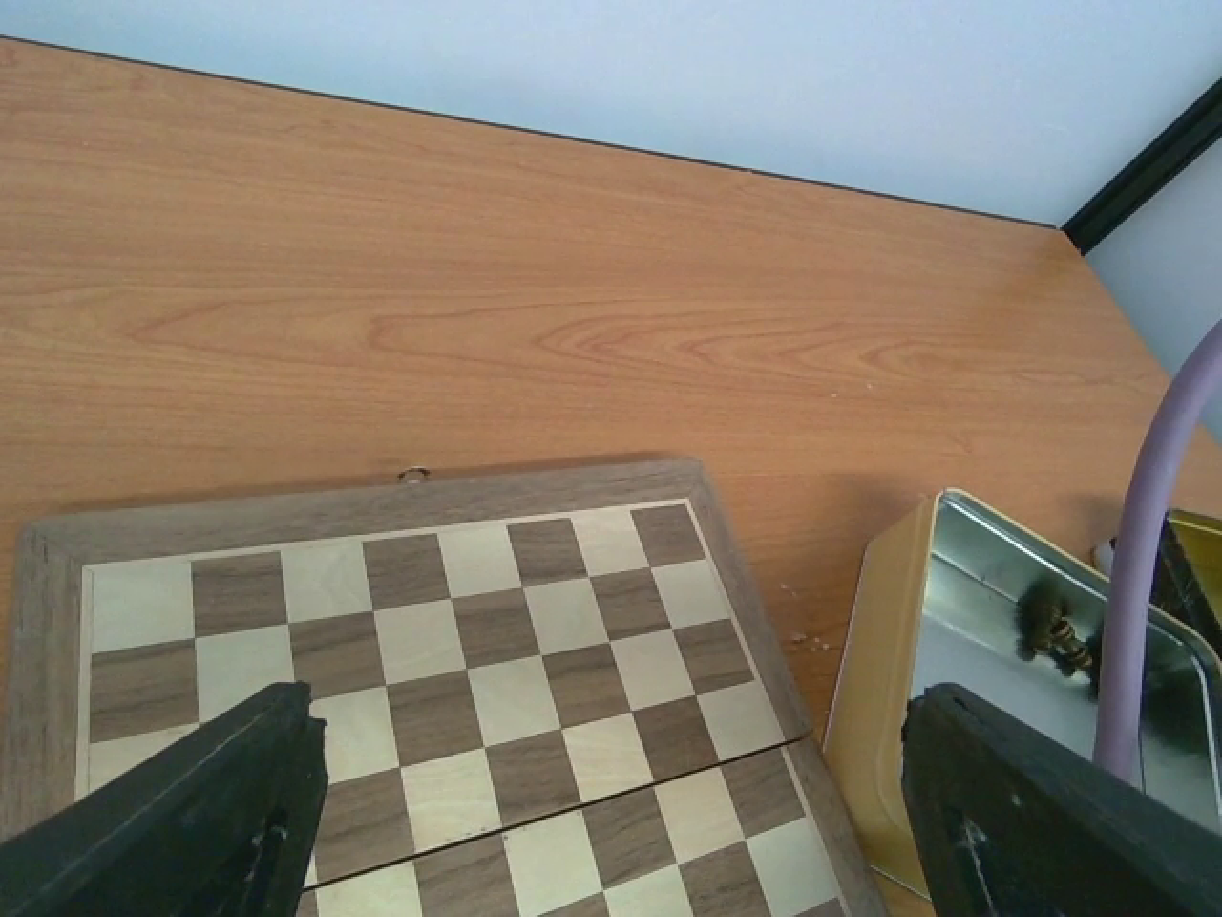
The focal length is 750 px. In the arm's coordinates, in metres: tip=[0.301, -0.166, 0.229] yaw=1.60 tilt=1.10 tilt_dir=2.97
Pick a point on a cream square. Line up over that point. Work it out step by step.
Cream square: pixel (516, 705)
Where the gripper would land: (405, 894)
Offset right in the picture ≈ 0.032 m
Offset up in the picture ≈ 0.065 m
Picture right, in the arm's axes = (cos(yaw), sin(yaw)) = (cos(1.60), sin(1.60)) = (-0.029, 1.000)
Picture up, in the arm's axes = (-sin(yaw), cos(yaw)) = (-1.000, -0.029)
Move = offset right * picture right + offset up * picture up = 0.032 * (-0.029, 1.000) + 0.065 * (-1.000, -0.029) = (-0.066, 0.030) m
Goal = tip + move = (0.301, -0.166) + (-0.066, 0.030) = (0.235, -0.136) m
Length of the move = sqrt((-0.066)^2 + 0.030^2) = 0.072 m
Lined up already (within 0.02 m)? 0.072 >= 0.02, so no
